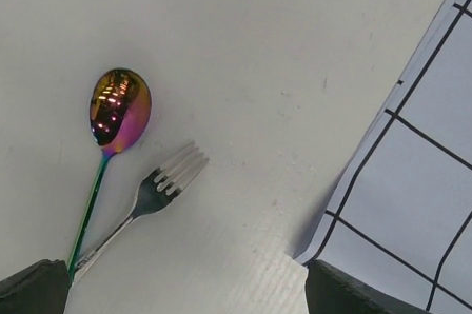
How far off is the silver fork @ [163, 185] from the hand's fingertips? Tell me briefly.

About 12.9 centimeters.

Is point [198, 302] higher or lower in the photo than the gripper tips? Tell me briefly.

In the photo, point [198, 302] appears lower than the gripper tips.

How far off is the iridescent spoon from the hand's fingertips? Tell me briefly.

About 14.2 centimeters.

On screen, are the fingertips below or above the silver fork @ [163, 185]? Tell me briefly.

In the picture, the fingertips are below the silver fork @ [163, 185].

